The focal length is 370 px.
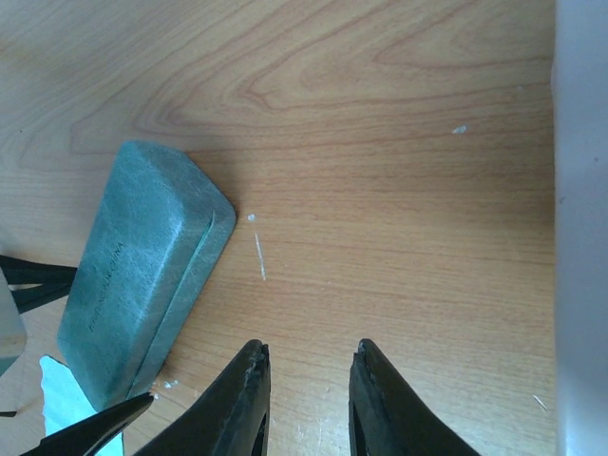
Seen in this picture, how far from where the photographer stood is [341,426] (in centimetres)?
16.1

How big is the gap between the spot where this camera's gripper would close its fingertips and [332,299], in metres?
0.07

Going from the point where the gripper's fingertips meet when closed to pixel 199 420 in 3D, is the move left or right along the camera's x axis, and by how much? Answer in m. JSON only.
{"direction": "left", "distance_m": 0.018}

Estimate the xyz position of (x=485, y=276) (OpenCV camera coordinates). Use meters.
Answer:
(0.062, 0.017, 0.126)

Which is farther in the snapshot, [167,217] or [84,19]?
[84,19]

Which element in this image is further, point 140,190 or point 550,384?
point 140,190

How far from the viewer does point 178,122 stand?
214 millimetres

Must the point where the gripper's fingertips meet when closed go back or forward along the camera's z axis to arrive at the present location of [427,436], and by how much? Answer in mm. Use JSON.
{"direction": "back", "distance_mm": 41}

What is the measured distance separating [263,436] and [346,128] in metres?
0.11

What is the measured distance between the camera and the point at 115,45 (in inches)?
9.77

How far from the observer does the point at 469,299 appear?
12.9 cm

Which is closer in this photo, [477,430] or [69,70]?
[477,430]

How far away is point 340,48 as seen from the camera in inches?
6.01

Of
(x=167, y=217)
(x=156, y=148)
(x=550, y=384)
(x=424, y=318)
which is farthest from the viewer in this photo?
(x=156, y=148)

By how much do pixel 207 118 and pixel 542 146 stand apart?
0.512ft

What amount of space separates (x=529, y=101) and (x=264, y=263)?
12.6 cm

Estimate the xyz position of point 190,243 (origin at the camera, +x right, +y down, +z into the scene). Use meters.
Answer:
(-0.053, 0.008, 0.173)

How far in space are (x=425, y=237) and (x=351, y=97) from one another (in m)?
0.06

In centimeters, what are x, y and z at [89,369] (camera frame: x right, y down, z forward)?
(-12.8, 8.6, 22.0)

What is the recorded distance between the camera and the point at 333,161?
0.16 metres

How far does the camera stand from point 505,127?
120 millimetres

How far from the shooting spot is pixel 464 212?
0.13m

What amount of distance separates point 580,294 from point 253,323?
5.53 inches

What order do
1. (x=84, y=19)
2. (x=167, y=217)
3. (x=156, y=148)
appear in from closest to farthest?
(x=167, y=217) < (x=156, y=148) < (x=84, y=19)

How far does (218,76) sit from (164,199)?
73mm

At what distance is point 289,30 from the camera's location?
16.7 centimetres

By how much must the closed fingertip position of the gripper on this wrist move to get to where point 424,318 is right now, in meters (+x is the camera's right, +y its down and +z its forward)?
(0.043, 0.002, 0.043)
